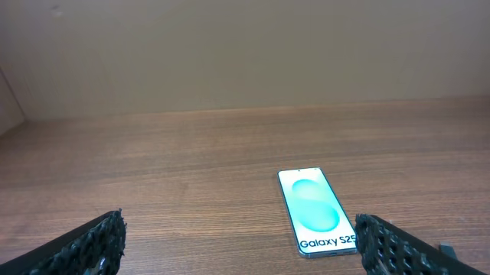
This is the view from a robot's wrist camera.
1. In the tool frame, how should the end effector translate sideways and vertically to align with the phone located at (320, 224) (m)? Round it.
0.09 m to the right, 0.15 m down.
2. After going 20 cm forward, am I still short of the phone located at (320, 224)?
No.
